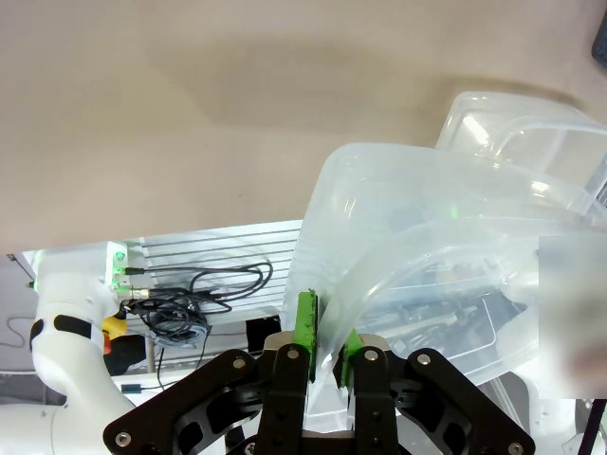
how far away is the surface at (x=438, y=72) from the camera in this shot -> Around 309mm.
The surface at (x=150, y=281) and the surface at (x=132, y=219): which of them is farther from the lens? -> The surface at (x=150, y=281) lies farther out.
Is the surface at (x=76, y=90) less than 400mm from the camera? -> yes
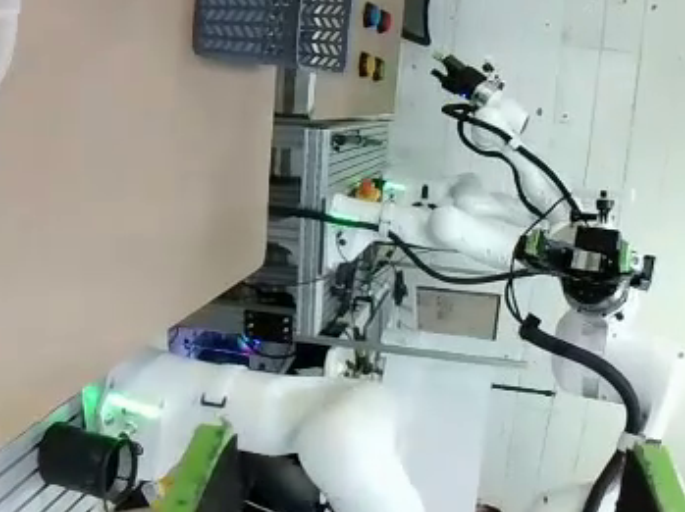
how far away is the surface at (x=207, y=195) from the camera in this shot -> Around 875mm.
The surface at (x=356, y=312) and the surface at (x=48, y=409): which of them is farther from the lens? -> The surface at (x=356, y=312) lies farther out.
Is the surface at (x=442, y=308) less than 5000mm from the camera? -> yes
